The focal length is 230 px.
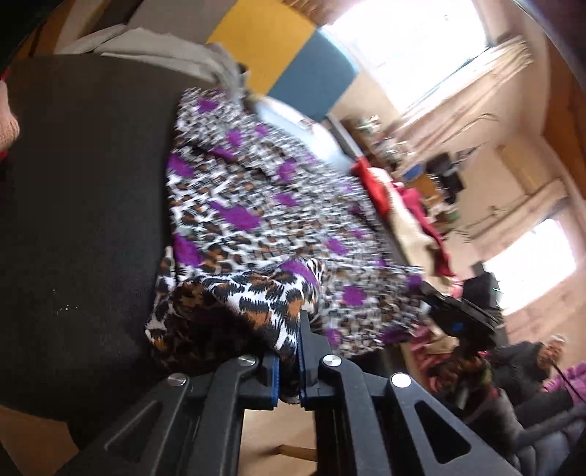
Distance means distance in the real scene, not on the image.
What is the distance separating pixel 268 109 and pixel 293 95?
64.8 cm

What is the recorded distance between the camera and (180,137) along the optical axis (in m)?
0.208

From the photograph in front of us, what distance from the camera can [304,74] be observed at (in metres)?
0.852

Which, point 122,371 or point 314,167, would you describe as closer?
point 122,371

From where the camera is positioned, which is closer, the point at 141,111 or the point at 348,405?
the point at 348,405

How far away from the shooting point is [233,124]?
0.283 metres

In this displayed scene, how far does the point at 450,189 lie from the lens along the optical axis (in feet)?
7.289

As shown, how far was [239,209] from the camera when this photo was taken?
225 mm

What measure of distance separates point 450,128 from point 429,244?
1623 mm

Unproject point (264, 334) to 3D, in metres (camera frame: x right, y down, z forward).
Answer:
(-0.009, 0.032, 0.086)

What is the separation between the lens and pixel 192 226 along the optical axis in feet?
0.584

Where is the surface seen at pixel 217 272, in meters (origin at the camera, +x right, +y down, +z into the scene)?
(-0.055, 0.014, 0.173)

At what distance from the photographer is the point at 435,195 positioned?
207.5 cm

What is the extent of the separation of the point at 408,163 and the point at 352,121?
588 millimetres

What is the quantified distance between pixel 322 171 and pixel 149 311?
1.214ft

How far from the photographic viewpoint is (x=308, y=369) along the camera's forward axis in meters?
0.074

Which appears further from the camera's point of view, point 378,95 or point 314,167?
point 378,95

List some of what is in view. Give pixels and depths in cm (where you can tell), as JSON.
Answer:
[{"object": "leopard-print garment", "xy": [256, 205], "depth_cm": 24.6}, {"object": "person", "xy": [531, 363]}, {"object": "black table", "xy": [81, 183]}]
